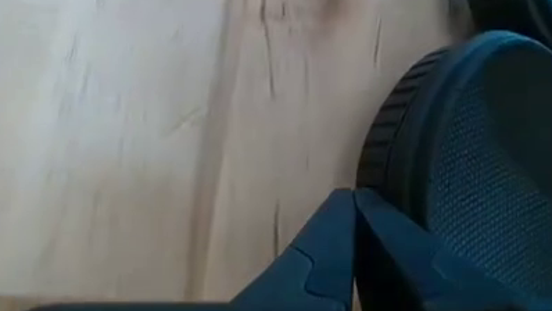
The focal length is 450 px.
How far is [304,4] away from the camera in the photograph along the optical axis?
12.9 cm

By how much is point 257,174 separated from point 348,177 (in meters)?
0.027

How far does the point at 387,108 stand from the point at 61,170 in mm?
82

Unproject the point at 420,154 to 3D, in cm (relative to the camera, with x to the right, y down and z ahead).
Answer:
(3.5, 0.0, 10.7)

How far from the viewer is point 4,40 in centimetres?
10.3

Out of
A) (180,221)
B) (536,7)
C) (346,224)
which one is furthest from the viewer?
(536,7)

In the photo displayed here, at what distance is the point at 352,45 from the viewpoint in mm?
133

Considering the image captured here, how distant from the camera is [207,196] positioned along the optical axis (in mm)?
113

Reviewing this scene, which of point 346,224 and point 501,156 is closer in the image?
point 346,224

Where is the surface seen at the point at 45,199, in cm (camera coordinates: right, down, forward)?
(-4.9, 0.9, 10.2)

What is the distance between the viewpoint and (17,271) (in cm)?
9.8

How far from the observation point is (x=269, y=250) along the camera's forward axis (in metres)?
0.116

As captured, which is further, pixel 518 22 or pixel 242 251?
pixel 518 22

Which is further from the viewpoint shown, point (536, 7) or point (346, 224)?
point (536, 7)

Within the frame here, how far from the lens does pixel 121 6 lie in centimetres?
11.2

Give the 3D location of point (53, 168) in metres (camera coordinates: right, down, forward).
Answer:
(-0.048, 0.003, 0.103)

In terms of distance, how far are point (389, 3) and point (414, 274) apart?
0.101 m

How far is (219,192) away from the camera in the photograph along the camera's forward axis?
0.114 metres

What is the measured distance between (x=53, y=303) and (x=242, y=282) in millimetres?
40

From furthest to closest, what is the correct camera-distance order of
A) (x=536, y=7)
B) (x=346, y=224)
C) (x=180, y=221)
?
(x=536, y=7), (x=180, y=221), (x=346, y=224)

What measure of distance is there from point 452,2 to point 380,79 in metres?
0.044

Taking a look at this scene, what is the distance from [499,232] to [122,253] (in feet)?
0.305

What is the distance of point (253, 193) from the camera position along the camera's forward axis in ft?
0.382
